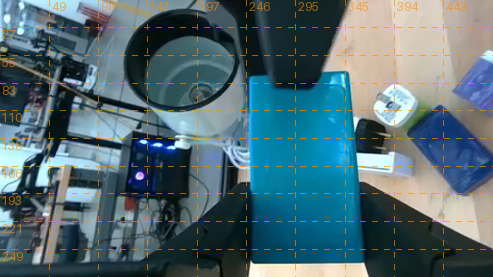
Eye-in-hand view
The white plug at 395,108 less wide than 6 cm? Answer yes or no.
Yes
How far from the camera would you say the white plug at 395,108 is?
~24.2 cm
